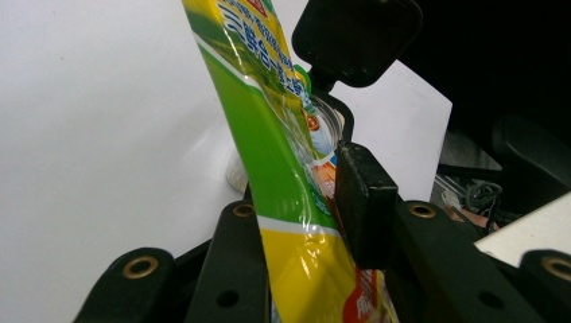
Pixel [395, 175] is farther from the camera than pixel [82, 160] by 0.116 metres.
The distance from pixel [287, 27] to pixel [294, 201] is 0.365 metres.
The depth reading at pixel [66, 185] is 0.207 metres.
